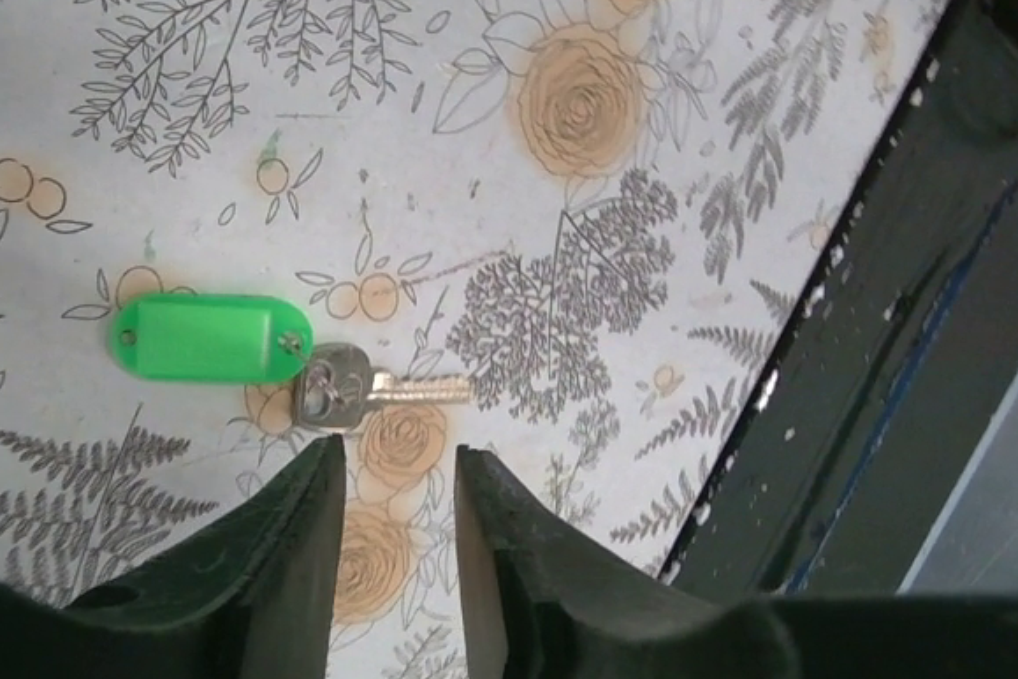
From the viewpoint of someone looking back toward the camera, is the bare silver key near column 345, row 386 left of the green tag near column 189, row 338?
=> yes
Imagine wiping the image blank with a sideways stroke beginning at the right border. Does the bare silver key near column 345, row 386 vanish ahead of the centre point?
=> no
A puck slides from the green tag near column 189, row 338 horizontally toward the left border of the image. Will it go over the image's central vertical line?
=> no
